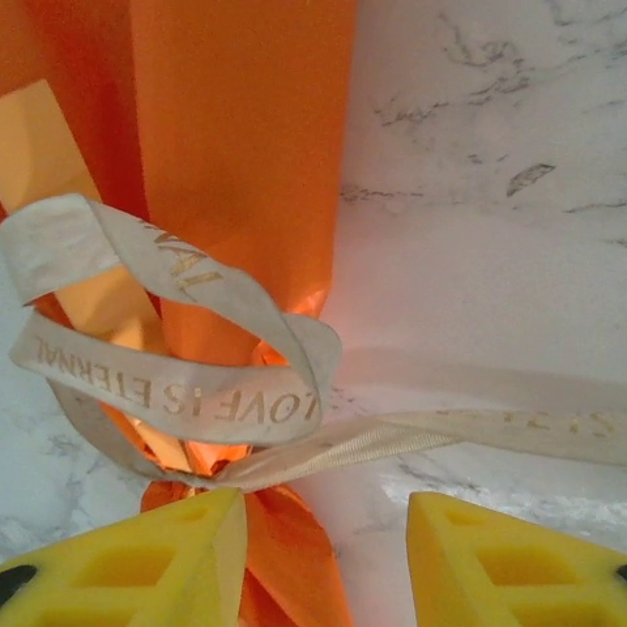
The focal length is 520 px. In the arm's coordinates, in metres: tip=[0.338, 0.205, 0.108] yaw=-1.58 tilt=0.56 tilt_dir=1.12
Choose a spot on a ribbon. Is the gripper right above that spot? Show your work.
Ribbon: at (167, 385)
Where the gripper would land: (468, 376)
Error right in the picture ≈ -0.069 m
Error up in the picture ≈ 0.004 m
Picture right, in the arm's axes = (cos(yaw), sin(yaw)) = (cos(-1.58), sin(-1.58)) = (-0.009, -1.000)
Picture up, in the arm's axes = (-sin(yaw), cos(yaw)) = (1.000, -0.009)
Move = error right × picture right + error up × picture up = -0.069 × (-0.009, -1.000) + 0.004 × (1.000, -0.009) = (0.005, 0.069) m
New position = tip + move = (0.338, 0.205) + (0.005, 0.069) = (0.343, 0.274) m
Length of the move = √(0.005² + 0.069²) = 0.069 m
Lined up (within 0.02 m)? 0.069 ≥ 0.02, so no
